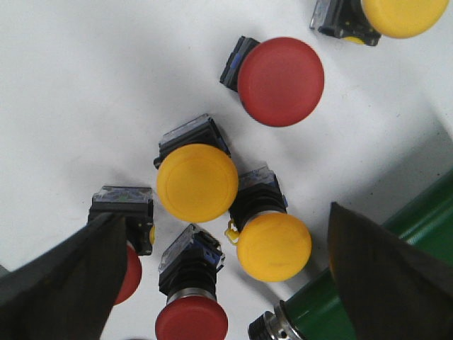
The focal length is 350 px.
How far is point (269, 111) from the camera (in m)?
0.15
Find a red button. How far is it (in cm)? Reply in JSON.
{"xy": [280, 78], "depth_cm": 14.9}
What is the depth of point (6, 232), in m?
0.24
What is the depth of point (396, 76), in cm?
23.3
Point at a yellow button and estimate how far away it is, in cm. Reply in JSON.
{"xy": [197, 176], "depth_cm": 15.9}
